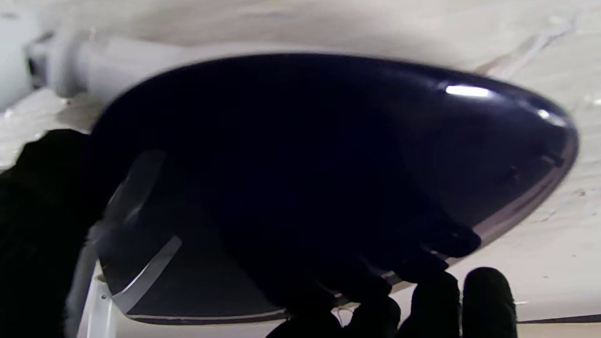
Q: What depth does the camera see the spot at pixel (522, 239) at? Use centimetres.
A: I'd say 17.6 centimetres.
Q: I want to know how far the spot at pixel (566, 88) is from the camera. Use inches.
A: Its depth is about 3.6 inches.
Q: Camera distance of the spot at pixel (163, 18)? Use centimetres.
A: I'd say 7.0 centimetres.
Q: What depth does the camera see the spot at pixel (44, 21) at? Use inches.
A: 2.7 inches or so.
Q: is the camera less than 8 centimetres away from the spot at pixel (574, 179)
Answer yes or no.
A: No
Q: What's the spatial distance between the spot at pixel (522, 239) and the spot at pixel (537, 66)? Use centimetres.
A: About 12.4 centimetres, straight-line.
